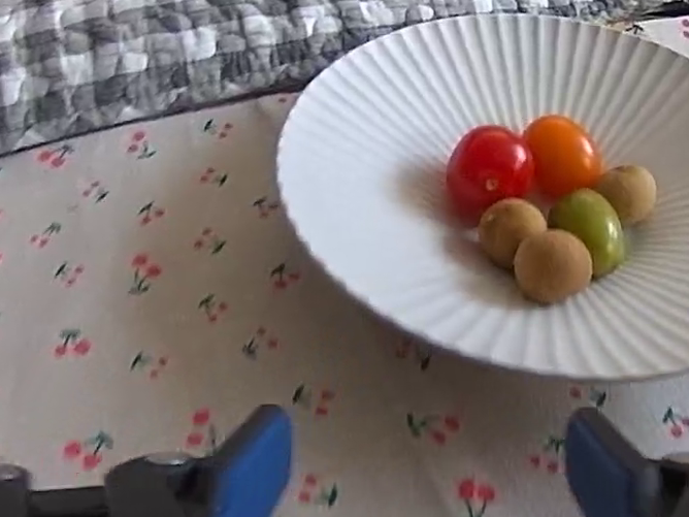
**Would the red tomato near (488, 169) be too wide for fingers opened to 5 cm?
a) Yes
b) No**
b)

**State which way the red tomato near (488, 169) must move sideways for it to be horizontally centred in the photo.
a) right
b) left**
b)

